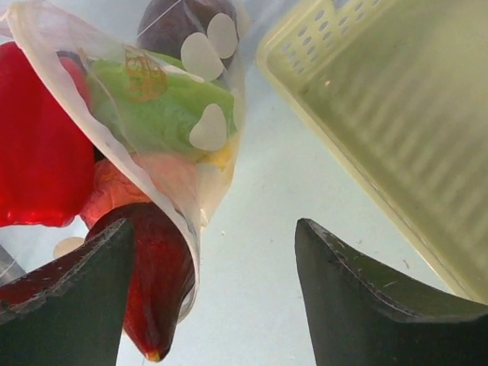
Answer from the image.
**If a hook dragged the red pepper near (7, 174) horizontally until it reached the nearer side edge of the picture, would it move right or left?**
left

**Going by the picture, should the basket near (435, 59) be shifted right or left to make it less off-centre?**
left

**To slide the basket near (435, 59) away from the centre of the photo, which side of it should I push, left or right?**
left

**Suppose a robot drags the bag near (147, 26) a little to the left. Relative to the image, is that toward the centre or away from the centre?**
away from the centre

